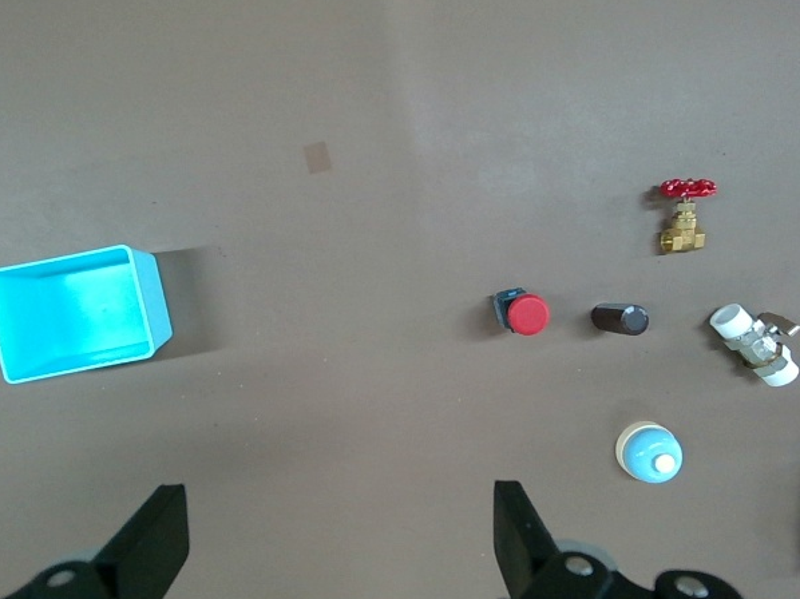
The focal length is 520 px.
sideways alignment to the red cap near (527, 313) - right 15.1 centimeters
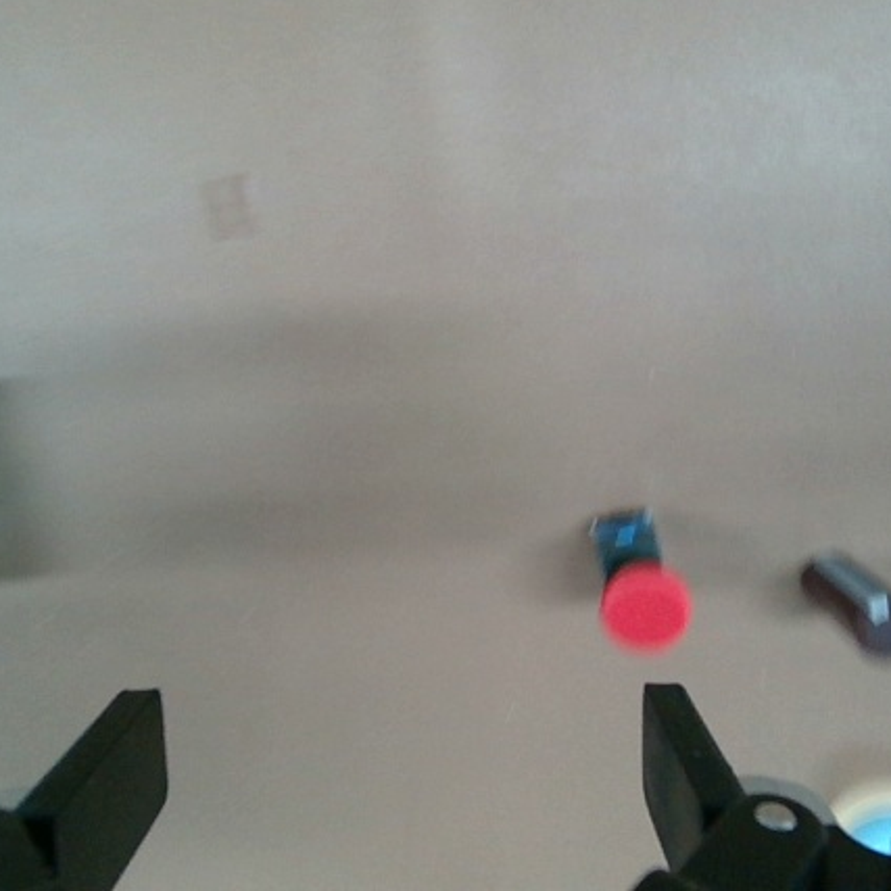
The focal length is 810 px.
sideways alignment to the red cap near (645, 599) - right 8.9 centimeters
